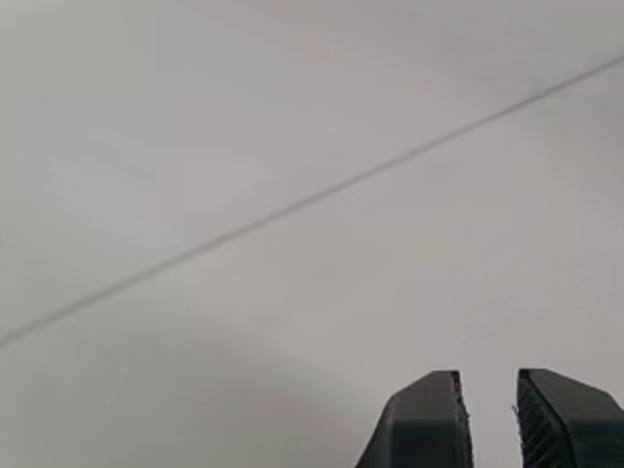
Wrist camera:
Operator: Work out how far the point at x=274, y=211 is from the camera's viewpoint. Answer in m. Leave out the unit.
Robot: 0.268
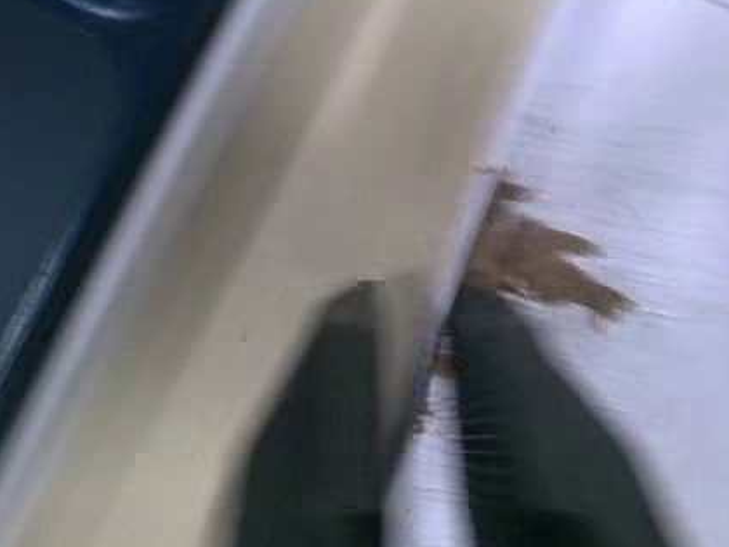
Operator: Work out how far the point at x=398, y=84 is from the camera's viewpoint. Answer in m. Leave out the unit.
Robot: 0.113
